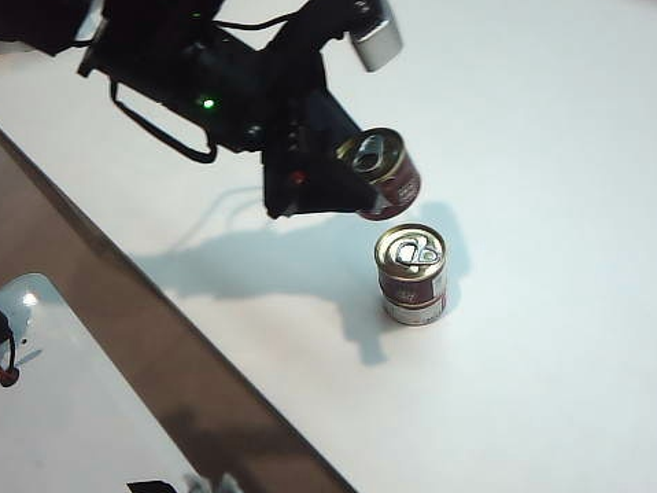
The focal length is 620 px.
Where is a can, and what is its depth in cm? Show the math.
Pixel: (377, 155)
Opposite edges: (365, 130), (396, 214)
Span in pixels = √((396 − 365)² + (214 − 130)²) = 90 px
Physical span ≈ 6.3 cm
Depth = focal length × physical span / span in pixels = 620 × 6.3 / 90 = 43.4 cm
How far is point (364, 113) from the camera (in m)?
0.677
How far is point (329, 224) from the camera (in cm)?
60.5
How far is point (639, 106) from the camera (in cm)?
59.4
